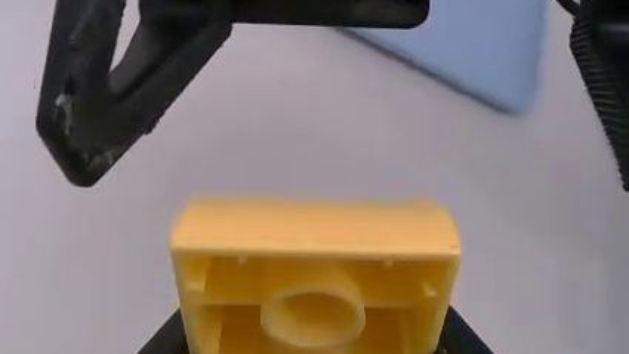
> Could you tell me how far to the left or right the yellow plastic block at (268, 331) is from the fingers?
0.6cm left
